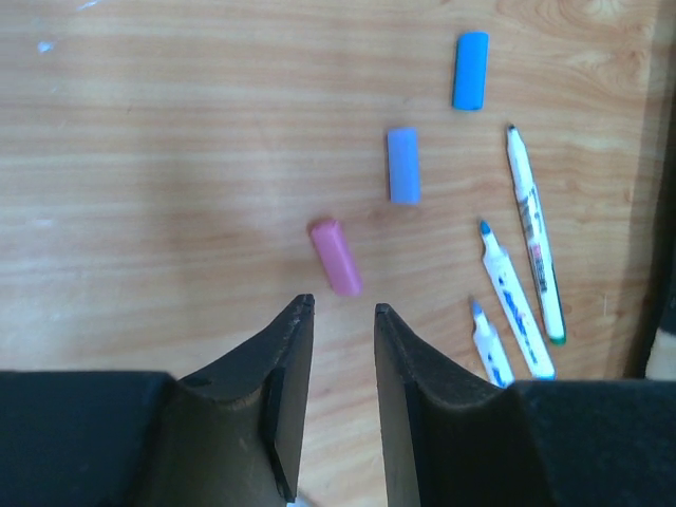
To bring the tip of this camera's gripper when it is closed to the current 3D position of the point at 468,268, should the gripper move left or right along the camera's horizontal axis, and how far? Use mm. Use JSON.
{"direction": "right", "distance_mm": 63}

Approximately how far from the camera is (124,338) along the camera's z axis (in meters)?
0.15

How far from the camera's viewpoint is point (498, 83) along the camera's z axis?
193 millimetres

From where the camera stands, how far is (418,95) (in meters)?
0.18

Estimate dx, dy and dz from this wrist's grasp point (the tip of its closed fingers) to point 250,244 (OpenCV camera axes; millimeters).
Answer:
(-35, -23, 10)

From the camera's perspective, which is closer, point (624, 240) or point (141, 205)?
point (141, 205)

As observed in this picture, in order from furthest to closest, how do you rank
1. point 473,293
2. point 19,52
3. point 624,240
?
point 624,240 → point 473,293 → point 19,52

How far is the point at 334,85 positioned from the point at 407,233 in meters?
0.07

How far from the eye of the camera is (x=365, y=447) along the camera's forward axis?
203 millimetres

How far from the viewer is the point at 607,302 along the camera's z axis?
26.5 centimetres

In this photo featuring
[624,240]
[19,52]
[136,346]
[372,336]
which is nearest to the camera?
[19,52]

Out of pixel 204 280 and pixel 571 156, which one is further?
pixel 571 156

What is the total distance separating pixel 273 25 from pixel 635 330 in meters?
0.30

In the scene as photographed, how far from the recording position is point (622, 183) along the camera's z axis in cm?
24.7

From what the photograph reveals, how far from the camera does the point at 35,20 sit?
119mm

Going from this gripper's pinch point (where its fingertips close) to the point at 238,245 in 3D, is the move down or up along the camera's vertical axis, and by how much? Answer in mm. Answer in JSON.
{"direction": "up", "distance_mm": 23}

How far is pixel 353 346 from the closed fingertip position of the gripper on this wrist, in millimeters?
45

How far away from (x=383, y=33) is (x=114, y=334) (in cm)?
15.3

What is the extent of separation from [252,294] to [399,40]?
0.390 ft

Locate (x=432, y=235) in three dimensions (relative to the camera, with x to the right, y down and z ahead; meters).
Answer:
(0.041, -0.010, 0.194)

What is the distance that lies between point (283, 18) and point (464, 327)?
0.16 metres

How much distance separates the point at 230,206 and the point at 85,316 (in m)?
0.06

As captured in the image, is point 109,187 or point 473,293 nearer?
point 109,187

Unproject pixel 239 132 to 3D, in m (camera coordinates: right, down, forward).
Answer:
(-0.038, -0.045, 0.149)

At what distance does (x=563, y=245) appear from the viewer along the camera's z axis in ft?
0.77

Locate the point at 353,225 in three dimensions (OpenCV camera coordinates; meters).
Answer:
(0.004, -0.013, 0.176)

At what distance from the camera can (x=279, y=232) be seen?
0.16 meters
